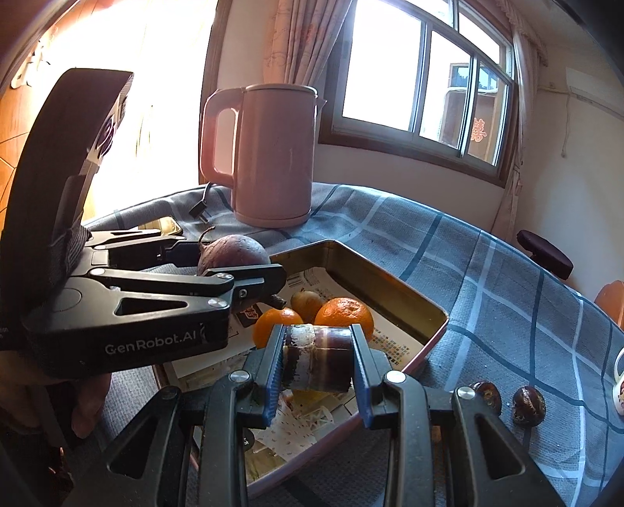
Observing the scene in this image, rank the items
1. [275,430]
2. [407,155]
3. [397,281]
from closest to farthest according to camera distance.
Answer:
1. [275,430]
2. [397,281]
3. [407,155]

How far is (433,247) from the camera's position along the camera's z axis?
1.045 feet

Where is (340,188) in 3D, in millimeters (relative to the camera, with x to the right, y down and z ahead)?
(49, -153, 441)

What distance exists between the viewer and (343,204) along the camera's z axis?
0.416 m

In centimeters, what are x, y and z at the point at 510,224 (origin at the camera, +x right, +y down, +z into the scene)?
(181.0, -40.6, 163.8)

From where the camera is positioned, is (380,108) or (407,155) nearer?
(380,108)

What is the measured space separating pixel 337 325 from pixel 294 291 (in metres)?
0.079

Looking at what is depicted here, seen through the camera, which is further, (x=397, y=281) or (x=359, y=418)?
(x=397, y=281)

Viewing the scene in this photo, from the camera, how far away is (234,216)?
38.8 centimetres

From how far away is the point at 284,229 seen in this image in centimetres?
36.3

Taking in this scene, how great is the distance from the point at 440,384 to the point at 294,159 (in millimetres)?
344

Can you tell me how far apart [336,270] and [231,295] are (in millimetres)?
176

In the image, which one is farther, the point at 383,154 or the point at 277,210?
the point at 383,154

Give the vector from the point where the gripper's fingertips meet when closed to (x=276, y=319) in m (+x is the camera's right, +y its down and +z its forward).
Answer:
(-0.028, -0.001, 0.033)

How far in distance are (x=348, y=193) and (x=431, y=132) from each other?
1319 mm

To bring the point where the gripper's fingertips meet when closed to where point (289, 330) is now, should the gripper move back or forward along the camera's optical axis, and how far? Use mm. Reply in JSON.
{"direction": "back", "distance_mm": 20}

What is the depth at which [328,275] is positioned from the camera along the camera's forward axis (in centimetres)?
26.7

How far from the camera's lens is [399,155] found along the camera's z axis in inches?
46.09

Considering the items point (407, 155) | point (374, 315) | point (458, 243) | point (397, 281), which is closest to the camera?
point (397, 281)

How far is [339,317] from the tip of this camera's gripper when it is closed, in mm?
47

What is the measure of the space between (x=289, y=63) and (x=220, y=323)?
3.348 ft

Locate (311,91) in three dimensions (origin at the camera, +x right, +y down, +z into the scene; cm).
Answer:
(-0.6, -26.6, 28.6)

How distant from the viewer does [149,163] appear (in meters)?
0.899

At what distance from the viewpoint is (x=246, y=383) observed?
7.2 cm

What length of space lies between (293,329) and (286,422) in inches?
2.94

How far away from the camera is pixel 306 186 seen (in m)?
0.375

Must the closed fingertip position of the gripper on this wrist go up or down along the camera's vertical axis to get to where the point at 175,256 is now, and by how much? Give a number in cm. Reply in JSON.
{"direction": "up", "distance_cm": 4.5}
